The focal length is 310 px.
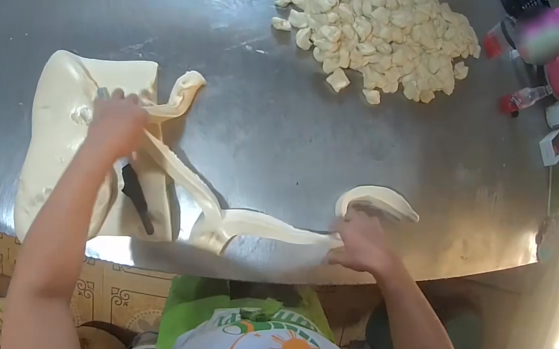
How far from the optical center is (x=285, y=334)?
354 millimetres

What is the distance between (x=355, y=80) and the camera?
67.2 centimetres

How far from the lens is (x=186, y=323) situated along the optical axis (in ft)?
1.77

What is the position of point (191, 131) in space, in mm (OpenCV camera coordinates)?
(-174, -84, 588)

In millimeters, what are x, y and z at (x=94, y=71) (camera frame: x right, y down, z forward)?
(-365, -205, 509)

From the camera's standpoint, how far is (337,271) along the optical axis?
0.62 metres

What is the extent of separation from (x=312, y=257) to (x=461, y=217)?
1.456 ft

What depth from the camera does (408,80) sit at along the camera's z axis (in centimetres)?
69.2

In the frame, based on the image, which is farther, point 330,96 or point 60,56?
point 330,96

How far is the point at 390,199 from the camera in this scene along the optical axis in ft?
2.15

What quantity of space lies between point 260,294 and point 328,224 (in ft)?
0.78

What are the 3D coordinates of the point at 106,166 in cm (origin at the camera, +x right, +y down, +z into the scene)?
(-24.2, -0.9, 38.5)

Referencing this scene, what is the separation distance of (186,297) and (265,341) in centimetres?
37.6

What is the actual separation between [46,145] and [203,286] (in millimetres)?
471

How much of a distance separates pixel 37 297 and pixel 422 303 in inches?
21.08

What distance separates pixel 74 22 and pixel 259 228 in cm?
63.0

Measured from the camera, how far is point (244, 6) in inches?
24.63

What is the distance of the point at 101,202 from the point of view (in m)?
0.49

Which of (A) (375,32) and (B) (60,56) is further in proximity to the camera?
(A) (375,32)

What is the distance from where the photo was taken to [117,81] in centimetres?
52.7
